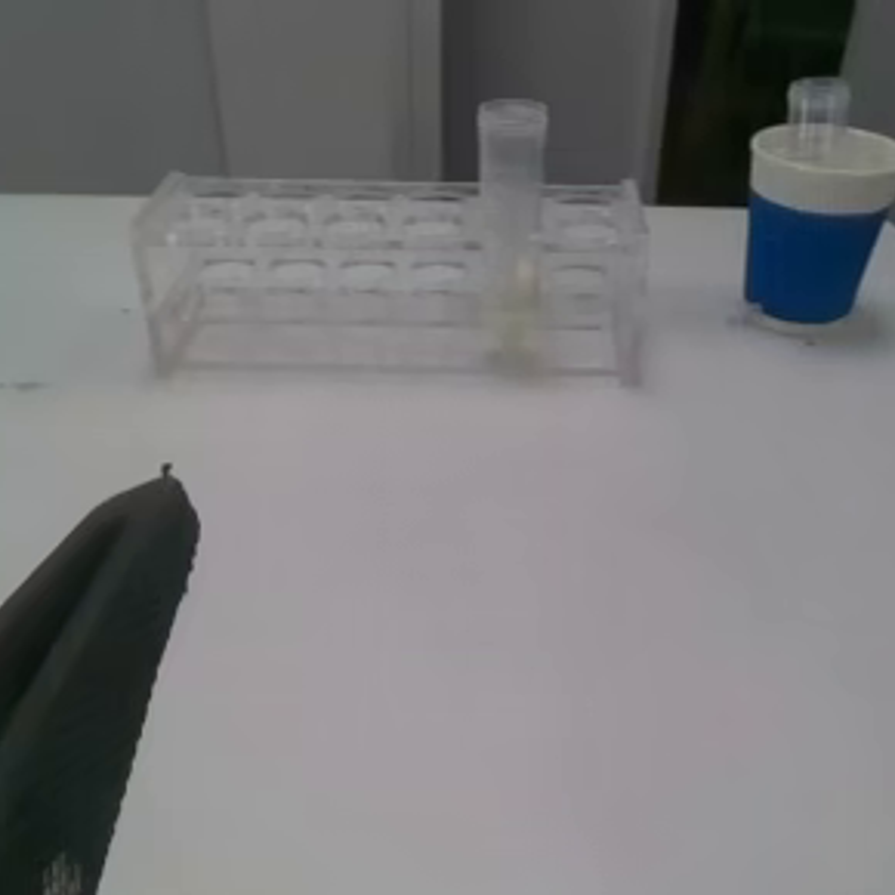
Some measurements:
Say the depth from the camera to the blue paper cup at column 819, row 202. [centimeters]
around 48.8 cm
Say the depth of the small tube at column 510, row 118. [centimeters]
around 44.1 cm
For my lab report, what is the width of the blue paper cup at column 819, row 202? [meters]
around 0.062 m
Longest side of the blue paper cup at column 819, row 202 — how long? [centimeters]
around 8.8 cm
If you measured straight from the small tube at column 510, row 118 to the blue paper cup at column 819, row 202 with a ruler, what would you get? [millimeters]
around 160 mm
